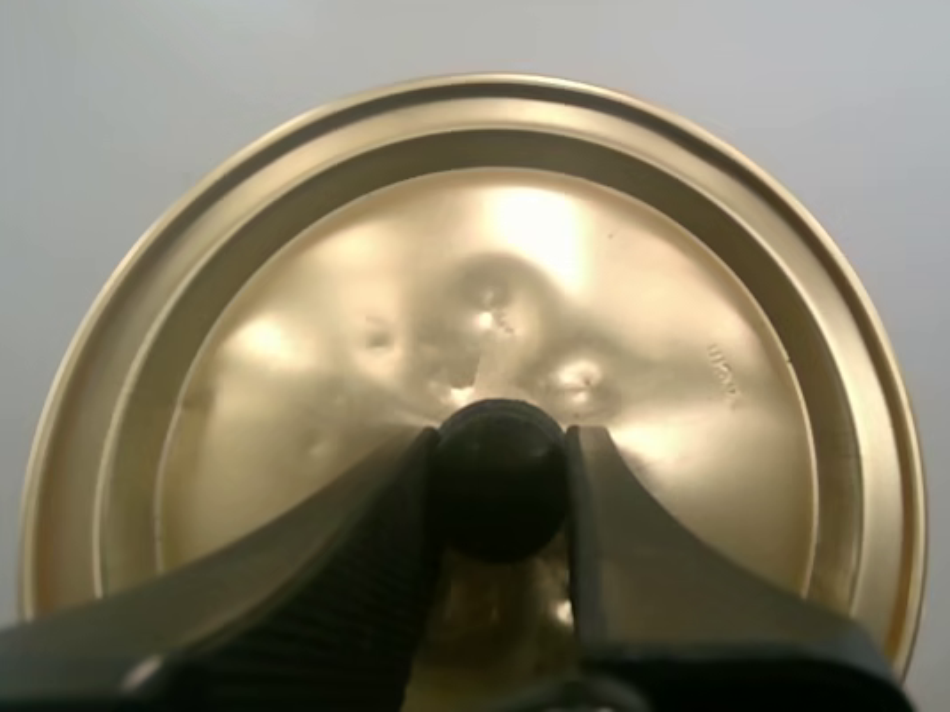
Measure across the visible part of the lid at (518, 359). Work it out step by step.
Physical span ≈ 16.7 cm
Opposite edges: (78, 334), (901, 382)
Span in the image = √((901 - 78)² + (382 - 334)²) = 824 px
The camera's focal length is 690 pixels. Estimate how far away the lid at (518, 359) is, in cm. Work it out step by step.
Depth = focal length × physical span / span in the image = 690 × 16.7 / 824 = 14.0 cm
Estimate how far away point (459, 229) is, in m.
0.150
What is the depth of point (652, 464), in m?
0.142
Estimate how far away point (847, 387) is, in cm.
14.3
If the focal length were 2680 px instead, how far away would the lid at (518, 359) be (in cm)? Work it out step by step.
Depth = focal length × physical span / span in the image = 2680 × 16.7 / 824 = 54.3 cm
